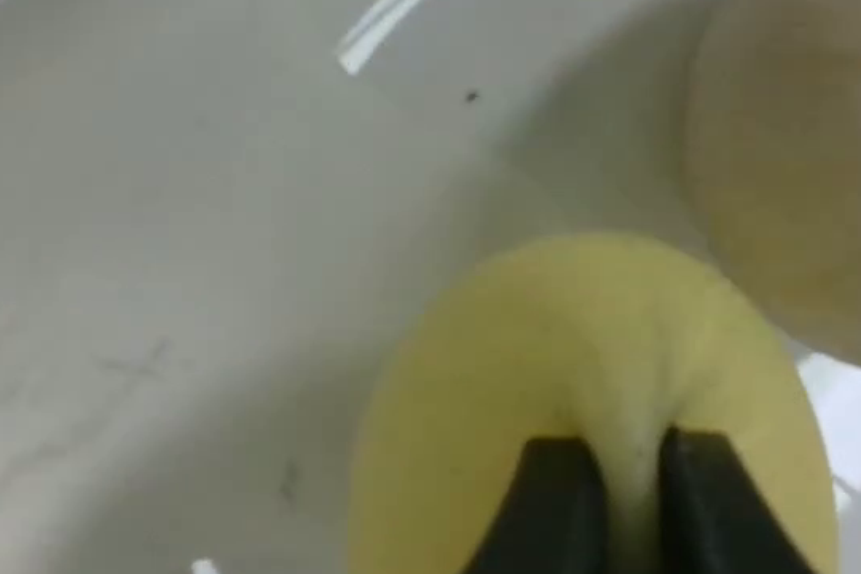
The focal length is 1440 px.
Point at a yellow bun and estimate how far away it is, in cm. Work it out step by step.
Position in the image: (597, 342)
Opposite edges: (353, 486), (803, 388)
Apparent size = sqrt((803 - 353)^2 + (486 - 388)^2) = 461 px
True size: about 3.8 cm
Depth = focal length * true size / apparent size = 1440 * 3.8 / 461 = 11.9 cm
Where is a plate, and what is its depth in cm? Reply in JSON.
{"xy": [306, 78], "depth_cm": 14.4}
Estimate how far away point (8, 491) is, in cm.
13.5
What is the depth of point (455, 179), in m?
0.155
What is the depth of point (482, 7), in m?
0.152
